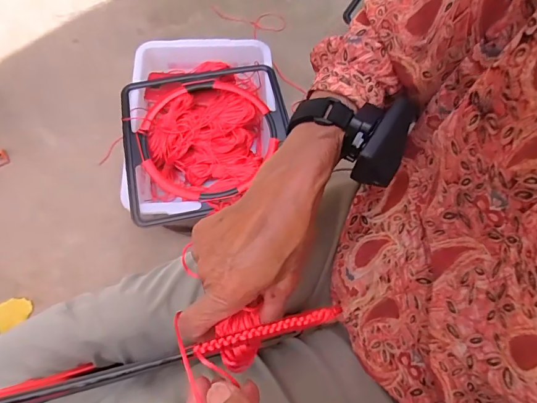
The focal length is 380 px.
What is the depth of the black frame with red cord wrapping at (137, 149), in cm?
77.3
